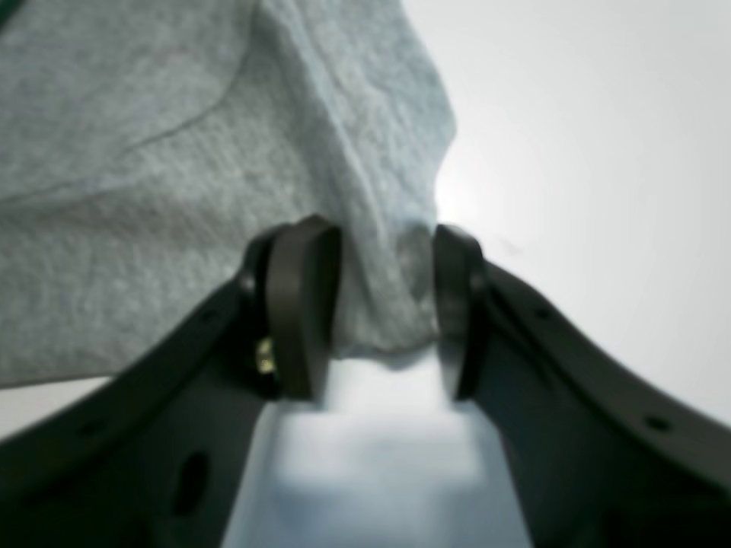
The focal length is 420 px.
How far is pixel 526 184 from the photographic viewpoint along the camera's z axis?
0.136 metres

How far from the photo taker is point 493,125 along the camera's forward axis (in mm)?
138

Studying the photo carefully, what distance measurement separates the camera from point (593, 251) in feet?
0.433

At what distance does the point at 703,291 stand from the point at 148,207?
0.569 feet

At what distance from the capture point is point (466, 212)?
0.137 meters

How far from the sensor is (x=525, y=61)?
13.9 centimetres

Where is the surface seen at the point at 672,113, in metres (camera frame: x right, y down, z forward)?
(0.101, -0.053, 0.133)

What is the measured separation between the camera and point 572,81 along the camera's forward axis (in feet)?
0.449

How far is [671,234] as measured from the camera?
5.12 inches

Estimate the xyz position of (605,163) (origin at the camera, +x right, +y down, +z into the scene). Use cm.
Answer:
(7.9, -3.6, 13.4)

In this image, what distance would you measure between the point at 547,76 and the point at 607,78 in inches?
0.77

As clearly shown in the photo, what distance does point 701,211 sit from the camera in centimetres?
13.0

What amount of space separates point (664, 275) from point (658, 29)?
0.273 ft

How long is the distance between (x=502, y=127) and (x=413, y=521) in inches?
5.05

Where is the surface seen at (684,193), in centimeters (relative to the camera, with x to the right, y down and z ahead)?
(10.3, -2.6, 13.0)

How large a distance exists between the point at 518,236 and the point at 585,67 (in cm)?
6.2

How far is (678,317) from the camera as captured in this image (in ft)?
0.419
